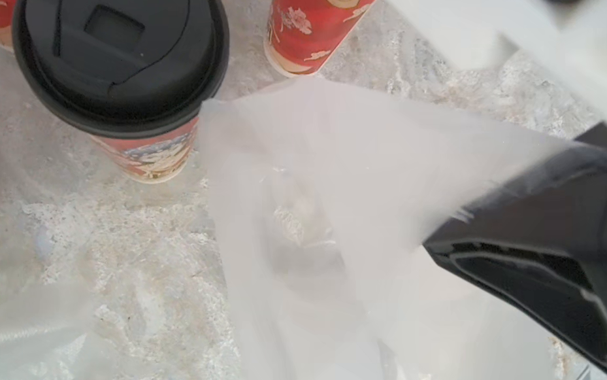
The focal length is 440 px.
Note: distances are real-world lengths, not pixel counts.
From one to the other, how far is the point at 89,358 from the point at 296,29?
10.24 inches

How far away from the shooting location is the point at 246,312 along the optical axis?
1.118 feet

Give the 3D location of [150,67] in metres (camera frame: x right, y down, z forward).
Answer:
(-0.061, -0.047, 0.173)

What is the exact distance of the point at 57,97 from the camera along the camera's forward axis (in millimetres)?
178

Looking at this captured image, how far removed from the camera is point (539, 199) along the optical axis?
128mm

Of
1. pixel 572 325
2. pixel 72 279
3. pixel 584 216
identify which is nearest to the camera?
pixel 584 216

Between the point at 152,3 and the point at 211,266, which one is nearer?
the point at 152,3

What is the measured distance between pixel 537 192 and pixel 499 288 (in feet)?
0.123

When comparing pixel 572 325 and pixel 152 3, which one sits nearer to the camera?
pixel 572 325

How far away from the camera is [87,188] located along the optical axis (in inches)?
12.93

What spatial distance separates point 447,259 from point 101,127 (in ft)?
0.472

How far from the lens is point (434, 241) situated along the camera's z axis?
161 millimetres

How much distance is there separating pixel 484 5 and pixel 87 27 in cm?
16.1

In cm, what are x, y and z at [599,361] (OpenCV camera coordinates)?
(8.7, 4.6, 13.2)

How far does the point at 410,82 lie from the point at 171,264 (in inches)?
10.27

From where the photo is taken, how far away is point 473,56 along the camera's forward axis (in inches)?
2.92

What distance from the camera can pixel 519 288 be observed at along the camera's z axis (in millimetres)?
149

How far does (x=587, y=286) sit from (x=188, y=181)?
28.9 cm

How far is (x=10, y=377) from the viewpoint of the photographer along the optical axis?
29.8 cm

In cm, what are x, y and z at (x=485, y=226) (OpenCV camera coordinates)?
(5.8, 1.0, 14.1)

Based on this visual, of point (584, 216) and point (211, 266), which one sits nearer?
point (584, 216)

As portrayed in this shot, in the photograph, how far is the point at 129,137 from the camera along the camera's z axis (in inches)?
7.23

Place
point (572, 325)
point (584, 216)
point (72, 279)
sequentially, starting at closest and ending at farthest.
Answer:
1. point (584, 216)
2. point (572, 325)
3. point (72, 279)
